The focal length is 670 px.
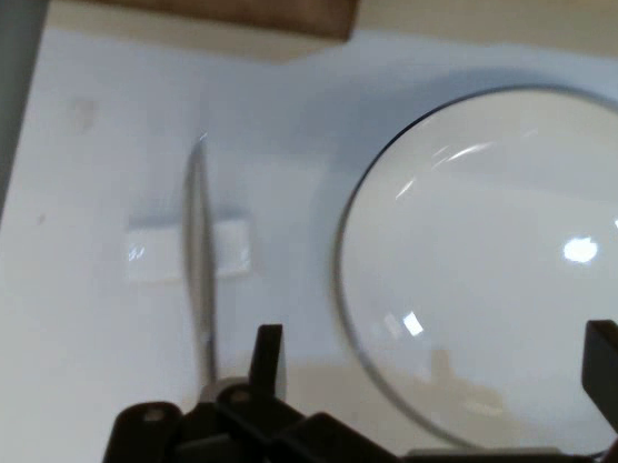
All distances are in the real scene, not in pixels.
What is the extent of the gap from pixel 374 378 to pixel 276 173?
0.409ft

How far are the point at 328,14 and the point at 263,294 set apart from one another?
6.16 inches

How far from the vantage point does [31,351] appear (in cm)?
39.2

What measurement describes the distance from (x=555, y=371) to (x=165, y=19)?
29.5cm

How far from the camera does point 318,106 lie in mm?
381

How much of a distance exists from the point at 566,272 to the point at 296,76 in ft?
0.596

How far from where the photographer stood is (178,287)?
38.1 centimetres

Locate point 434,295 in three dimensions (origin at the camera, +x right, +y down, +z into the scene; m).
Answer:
(0.066, 0.034, 0.354)

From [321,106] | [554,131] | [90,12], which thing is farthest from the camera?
[90,12]

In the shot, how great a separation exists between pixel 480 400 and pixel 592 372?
18.5 centimetres

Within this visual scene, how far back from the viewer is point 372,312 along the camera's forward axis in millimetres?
349

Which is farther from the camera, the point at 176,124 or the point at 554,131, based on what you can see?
the point at 176,124

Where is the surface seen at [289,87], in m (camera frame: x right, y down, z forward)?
(-0.011, -0.083, 0.386)

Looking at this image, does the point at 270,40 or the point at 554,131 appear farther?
the point at 270,40

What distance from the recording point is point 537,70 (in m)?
0.362

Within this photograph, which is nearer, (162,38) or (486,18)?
(486,18)

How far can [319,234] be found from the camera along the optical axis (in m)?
0.371

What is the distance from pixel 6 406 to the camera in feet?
1.281

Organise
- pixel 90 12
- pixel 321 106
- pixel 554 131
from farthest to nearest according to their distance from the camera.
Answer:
pixel 90 12
pixel 321 106
pixel 554 131

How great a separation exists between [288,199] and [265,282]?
0.159 ft

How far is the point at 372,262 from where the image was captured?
13.86 inches

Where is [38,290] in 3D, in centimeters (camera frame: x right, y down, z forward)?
(-15.8, 3.4, 39.6)

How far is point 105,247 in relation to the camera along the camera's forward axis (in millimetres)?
392
